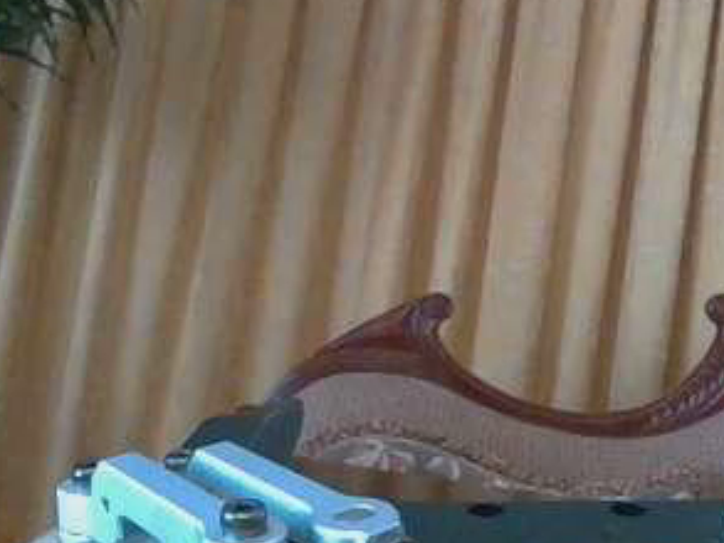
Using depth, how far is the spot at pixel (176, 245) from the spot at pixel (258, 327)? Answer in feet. 0.9
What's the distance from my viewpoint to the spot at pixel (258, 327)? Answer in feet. 8.0
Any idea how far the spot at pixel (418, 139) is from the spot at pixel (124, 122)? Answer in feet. 2.4
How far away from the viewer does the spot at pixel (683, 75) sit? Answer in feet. 7.5
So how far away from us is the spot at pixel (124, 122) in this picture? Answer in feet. 8.1
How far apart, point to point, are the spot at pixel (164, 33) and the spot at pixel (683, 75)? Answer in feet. 4.2
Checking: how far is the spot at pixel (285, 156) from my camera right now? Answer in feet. 8.0
